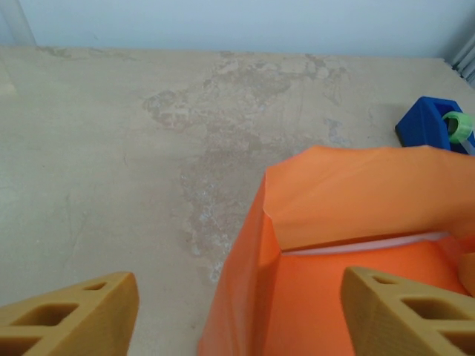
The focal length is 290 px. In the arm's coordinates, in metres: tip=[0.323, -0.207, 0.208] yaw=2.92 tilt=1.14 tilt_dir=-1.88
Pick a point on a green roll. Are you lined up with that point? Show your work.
Green roll: pixel (459, 122)
Spot straight below the gripper: below the image
Offset right in the image ≈ 0.320 m
Offset up in the image ≈ 0.264 m
Image right, in the arm's axes = (cos(yaw), sin(yaw)) = (cos(2.92), sin(2.92)) = (-0.976, 0.220)
Image up, in the arm's axes = (-sin(yaw), cos(yaw)) = (-0.220, -0.976)
Move = offset right × image right + offset up × image up = 0.320 × (-0.976, 0.220) + 0.264 × (-0.220, -0.976) = (-0.370, -0.187) m
Goal = tip + move = (0.323, -0.207) + (-0.370, -0.187) = (-0.047, -0.394) m
Distance to move = √((-0.370)² + (-0.187)²) = 0.415 m
Lined up (within 0.02 m)? 0.415 ≥ 0.02, so no
